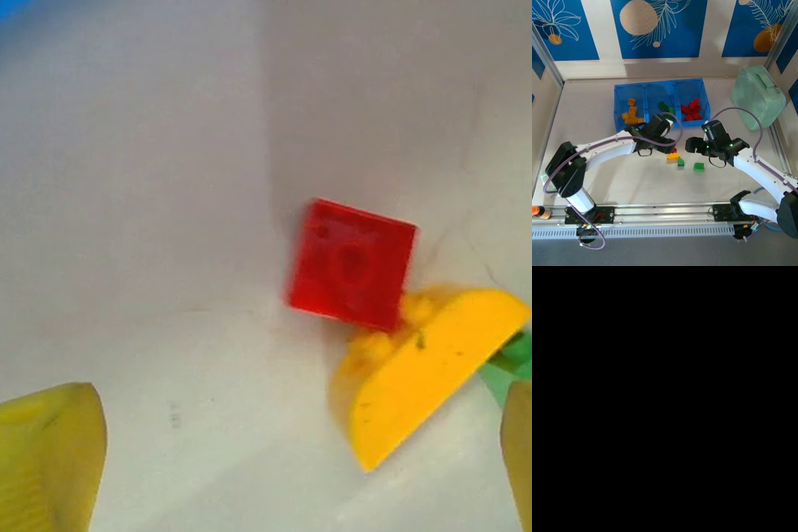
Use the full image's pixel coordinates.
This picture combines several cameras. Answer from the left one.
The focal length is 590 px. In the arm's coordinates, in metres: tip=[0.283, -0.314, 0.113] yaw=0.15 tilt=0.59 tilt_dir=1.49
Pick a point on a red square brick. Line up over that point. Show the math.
Red square brick: pixel (352, 263)
Spot straight below the gripper: (259, 344)
Offset right in the picture ≈ 0.025 m
Offset up in the picture ≈ 0.025 m
Picture right, in the arm's axes = (cos(yaw), sin(yaw)) = (cos(0.15), sin(0.15)) = (0.989, 0.149)
Picture up, in the arm's axes = (-sin(yaw), cos(yaw)) = (-0.149, 0.989)
Move = offset right × picture right + offset up × picture up = 0.025 × (0.989, 0.149) + 0.025 × (-0.149, 0.989) = (0.021, 0.028) m
Goal = tip + move = (0.283, -0.314) + (0.021, 0.028) = (0.304, -0.286) m
Distance to move = √(0.021² + 0.028²) = 0.035 m
Already lined up (within 0.02 m)? 0.035 ≥ 0.02, so no
